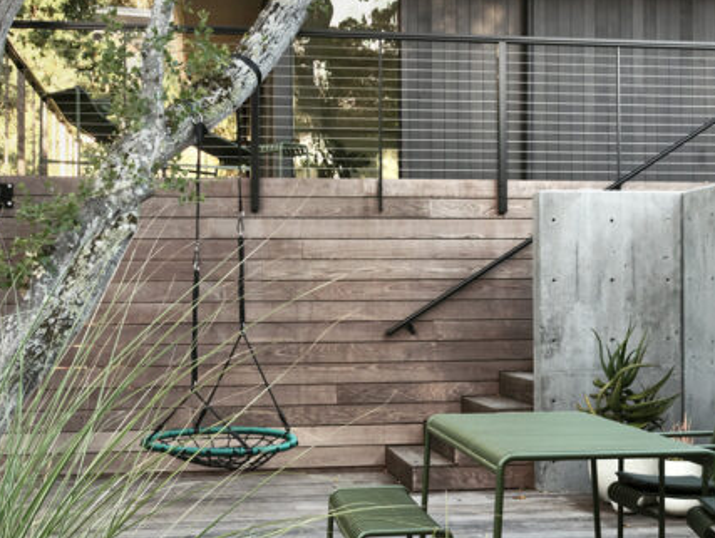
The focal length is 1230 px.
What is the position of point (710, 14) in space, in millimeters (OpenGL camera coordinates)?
(3316, 2389, -11367)

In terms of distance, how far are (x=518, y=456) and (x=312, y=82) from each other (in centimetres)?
770

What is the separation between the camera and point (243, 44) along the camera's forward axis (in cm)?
721

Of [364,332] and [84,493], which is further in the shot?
[364,332]

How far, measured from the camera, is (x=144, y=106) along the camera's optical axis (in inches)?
260

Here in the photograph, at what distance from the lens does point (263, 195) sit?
872 centimetres

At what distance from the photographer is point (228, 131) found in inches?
496

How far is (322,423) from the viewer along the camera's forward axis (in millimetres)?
8446

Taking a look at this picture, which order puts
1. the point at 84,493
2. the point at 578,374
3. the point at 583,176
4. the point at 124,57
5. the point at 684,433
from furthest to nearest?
the point at 583,176
the point at 578,374
the point at 124,57
the point at 684,433
the point at 84,493

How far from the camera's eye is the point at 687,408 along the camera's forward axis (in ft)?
25.5

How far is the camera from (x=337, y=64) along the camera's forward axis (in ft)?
36.1

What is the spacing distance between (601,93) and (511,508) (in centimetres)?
496

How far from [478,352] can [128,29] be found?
324 cm

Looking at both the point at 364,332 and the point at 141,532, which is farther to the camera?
the point at 364,332

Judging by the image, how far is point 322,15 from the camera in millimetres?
11456

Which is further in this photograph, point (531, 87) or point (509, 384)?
point (531, 87)

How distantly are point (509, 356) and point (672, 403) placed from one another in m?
1.35

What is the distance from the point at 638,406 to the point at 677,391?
712mm

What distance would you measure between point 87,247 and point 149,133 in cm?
69

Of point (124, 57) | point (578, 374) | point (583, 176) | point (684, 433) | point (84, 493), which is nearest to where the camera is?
point (84, 493)

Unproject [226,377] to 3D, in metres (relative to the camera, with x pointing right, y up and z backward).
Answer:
(-0.86, -0.73, -8.26)

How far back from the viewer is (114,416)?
7592mm

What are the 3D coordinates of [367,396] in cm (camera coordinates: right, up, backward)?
(8, -88, -851)
